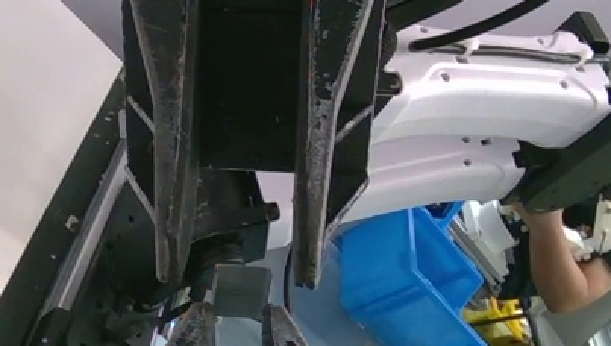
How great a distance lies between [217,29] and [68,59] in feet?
1.541

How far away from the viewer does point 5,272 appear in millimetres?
431

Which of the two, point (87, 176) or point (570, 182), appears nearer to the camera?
point (570, 182)

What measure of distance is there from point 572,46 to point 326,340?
425 millimetres

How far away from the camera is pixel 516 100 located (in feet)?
1.328

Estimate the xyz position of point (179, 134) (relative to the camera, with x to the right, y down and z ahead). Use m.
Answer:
(-0.030, -0.009, 0.154)

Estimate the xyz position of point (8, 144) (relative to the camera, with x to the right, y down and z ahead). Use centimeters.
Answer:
(-23.2, -2.2, 49.5)

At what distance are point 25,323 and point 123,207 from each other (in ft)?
0.475

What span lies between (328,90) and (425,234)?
76.7cm

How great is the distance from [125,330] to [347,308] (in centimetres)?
38.2

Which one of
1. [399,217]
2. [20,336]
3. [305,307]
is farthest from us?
[399,217]

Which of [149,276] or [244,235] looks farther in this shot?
[149,276]

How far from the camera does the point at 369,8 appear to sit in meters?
0.171

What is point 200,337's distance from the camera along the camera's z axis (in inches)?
4.54

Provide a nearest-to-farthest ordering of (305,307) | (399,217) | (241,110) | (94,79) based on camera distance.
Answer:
(241,110), (94,79), (305,307), (399,217)

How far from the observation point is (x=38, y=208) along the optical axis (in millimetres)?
488

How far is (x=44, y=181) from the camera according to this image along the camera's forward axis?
50.7cm

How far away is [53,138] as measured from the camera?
54.1 cm

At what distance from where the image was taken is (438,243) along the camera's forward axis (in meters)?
0.912

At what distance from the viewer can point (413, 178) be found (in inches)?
18.04

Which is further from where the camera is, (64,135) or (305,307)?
(305,307)

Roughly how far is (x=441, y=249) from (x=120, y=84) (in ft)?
1.615

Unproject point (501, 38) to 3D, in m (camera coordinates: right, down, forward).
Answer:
(0.117, -0.080, 0.420)
